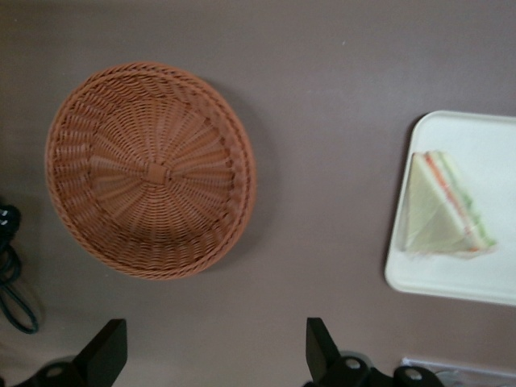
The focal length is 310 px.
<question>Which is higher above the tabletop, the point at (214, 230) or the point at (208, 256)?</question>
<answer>the point at (208, 256)</answer>
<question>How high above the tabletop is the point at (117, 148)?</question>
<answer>approx. 1.5 cm</answer>
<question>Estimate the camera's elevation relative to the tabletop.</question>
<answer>approx. 45.6 cm</answer>
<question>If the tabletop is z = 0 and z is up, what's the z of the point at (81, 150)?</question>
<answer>approx. 2.1 cm</answer>
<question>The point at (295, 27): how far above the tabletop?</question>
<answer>approx. 0.0 cm</answer>
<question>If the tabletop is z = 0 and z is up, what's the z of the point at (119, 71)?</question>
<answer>approx. 5.6 cm</answer>
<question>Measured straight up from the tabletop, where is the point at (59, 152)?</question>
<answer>approx. 4.6 cm</answer>
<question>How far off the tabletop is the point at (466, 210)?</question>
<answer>approx. 1.9 cm</answer>
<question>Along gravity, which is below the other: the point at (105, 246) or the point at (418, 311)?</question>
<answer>the point at (418, 311)</answer>
